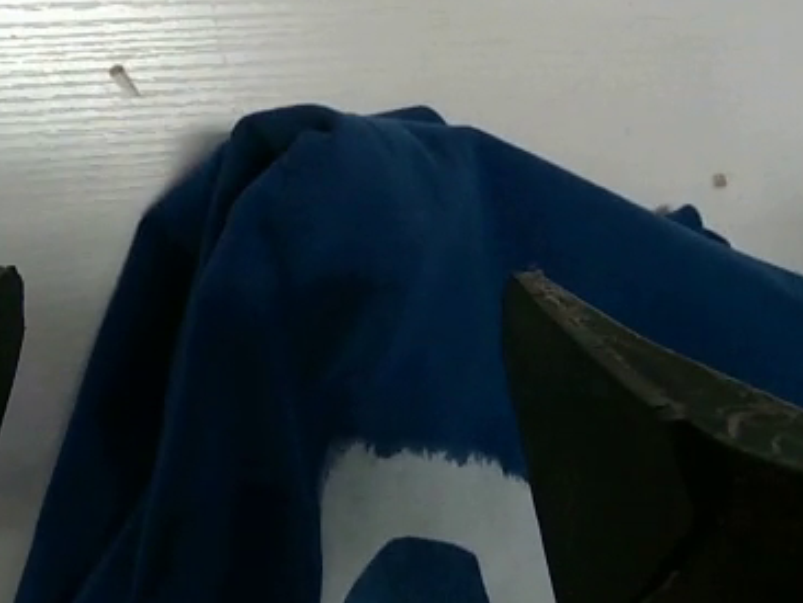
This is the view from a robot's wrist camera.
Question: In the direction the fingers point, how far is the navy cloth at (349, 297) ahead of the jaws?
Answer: Approximately 0.021 metres

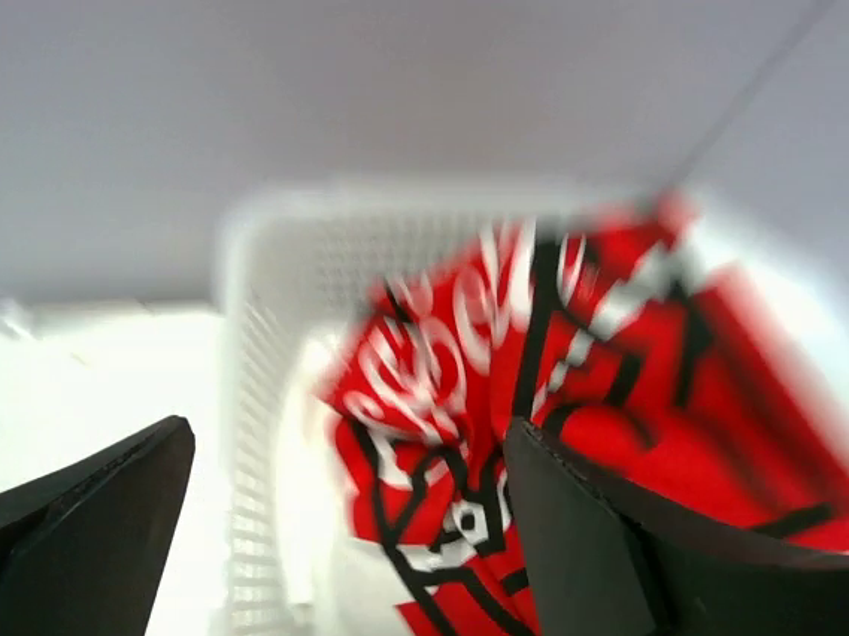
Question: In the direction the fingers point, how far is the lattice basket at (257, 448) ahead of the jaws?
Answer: Approximately 0.078 metres

